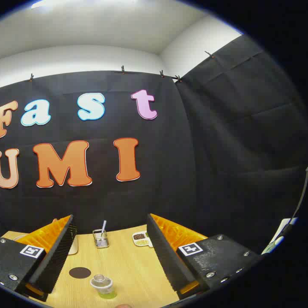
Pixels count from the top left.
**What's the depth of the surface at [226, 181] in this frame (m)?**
Depth: 0.861 m.

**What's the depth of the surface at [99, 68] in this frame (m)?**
Depth: 1.115 m.

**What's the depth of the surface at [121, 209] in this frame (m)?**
Depth: 0.802 m.

